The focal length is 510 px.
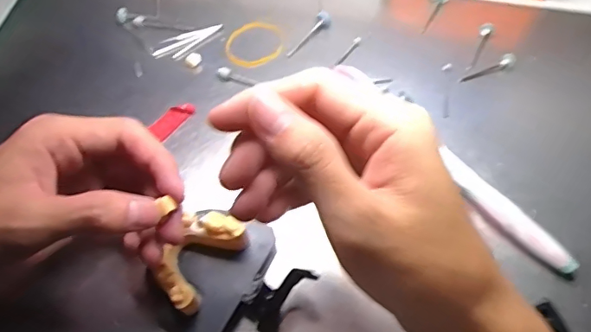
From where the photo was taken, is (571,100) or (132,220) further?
(571,100)

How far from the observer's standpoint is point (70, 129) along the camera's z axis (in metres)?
0.24

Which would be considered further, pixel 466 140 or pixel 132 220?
pixel 466 140

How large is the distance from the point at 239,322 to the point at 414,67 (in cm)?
21.8

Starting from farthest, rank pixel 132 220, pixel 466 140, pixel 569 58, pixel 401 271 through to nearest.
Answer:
pixel 569 58, pixel 466 140, pixel 132 220, pixel 401 271

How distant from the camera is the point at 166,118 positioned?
347 millimetres

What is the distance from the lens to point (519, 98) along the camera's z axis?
0.36 meters

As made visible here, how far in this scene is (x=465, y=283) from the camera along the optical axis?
173mm

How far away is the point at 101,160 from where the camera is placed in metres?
0.25

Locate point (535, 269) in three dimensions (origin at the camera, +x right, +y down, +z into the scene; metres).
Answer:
(0.135, 0.058, 0.285)

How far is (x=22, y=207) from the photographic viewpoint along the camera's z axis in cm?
22.2

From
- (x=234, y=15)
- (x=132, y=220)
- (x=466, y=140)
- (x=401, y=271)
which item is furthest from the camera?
(x=234, y=15)

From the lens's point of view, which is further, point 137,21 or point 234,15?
point 234,15

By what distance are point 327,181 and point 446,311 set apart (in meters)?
0.06

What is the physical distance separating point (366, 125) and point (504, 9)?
0.27m

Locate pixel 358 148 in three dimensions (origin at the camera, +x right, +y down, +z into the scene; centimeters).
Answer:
(2.3, -0.7, 18.9)

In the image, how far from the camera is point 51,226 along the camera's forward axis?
0.22 m

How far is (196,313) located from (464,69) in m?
0.25

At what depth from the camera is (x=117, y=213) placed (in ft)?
0.74

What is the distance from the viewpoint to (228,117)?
0.630 ft

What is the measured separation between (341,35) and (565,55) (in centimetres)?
16.6

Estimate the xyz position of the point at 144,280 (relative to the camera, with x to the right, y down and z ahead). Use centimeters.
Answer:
(-8.4, 6.4, 28.7)

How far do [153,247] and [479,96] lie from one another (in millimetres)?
244
